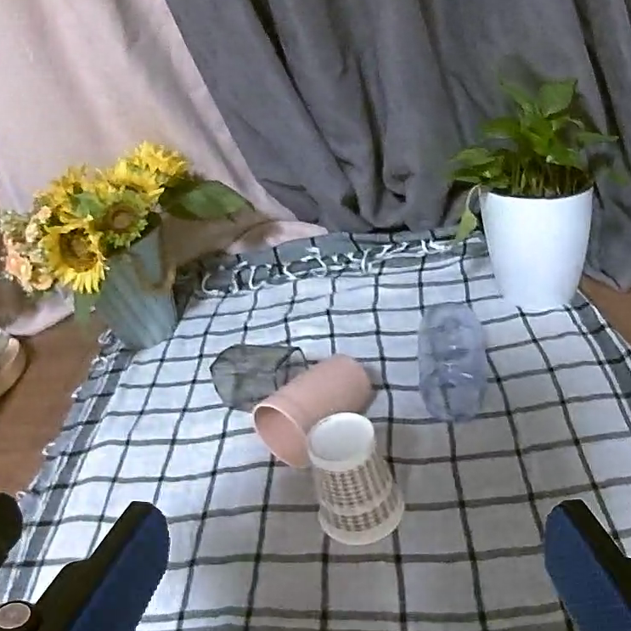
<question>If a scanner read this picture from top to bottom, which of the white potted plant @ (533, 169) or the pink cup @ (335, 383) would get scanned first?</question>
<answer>The white potted plant</answer>
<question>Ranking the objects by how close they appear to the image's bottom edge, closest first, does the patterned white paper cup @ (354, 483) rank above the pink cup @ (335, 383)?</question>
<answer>Yes</answer>
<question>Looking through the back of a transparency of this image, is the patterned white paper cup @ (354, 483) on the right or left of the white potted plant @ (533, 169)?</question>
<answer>Right</answer>
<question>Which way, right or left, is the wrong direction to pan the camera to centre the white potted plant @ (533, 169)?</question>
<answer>Left</answer>
